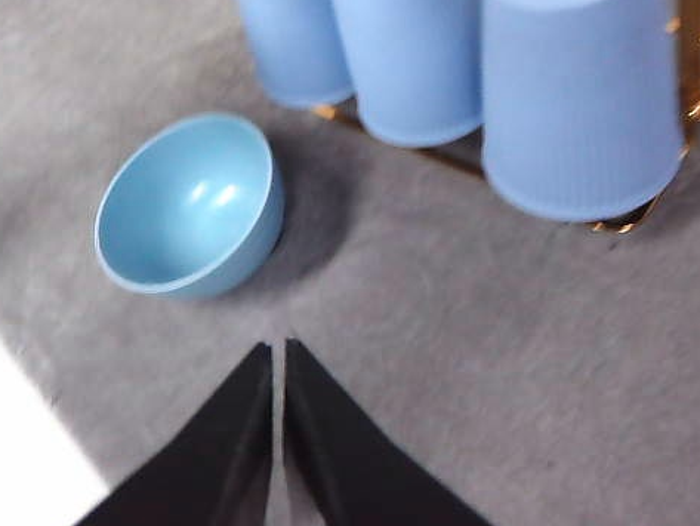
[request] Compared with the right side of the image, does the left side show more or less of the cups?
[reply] less
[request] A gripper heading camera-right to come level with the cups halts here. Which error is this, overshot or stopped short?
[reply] stopped short
